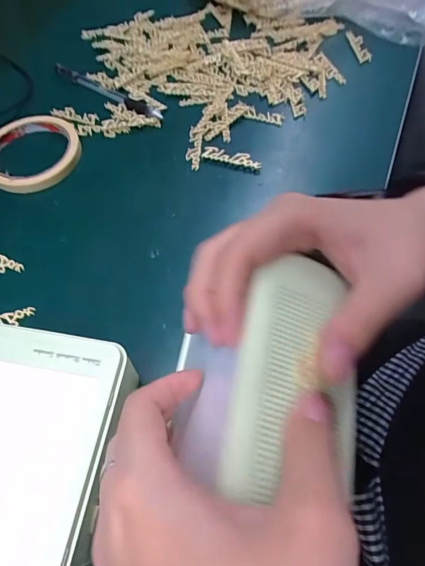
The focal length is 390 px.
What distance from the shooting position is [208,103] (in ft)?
1.309

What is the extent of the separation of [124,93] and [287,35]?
0.205 metres

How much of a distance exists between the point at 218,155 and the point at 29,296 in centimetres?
20.8

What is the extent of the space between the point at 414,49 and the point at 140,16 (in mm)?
317

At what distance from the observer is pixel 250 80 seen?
16.36 inches

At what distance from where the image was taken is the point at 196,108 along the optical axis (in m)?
0.399

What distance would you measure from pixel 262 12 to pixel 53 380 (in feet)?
1.550

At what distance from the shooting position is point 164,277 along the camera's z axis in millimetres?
307

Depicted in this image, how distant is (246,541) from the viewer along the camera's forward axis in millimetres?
104

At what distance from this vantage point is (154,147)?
14.91 inches

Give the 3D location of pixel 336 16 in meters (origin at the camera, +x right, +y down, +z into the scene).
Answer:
(0.138, -0.300, 0.447)

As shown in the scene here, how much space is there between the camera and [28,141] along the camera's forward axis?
15.69 inches

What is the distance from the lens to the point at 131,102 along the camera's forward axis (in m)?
0.402

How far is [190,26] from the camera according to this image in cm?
46.7

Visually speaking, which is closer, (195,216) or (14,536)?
(14,536)

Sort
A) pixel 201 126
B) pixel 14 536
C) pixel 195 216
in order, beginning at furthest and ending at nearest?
pixel 201 126 → pixel 195 216 → pixel 14 536

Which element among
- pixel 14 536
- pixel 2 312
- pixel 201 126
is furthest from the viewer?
pixel 201 126

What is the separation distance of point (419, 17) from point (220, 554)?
0.527 metres

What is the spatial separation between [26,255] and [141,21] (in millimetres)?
345

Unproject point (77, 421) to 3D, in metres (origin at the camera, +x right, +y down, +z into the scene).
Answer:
(-0.075, 0.077, 0.209)

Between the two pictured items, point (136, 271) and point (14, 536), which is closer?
point (14, 536)

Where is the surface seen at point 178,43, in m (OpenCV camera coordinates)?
(-0.040, -0.276, 0.446)

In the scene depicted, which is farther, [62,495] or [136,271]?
[136,271]
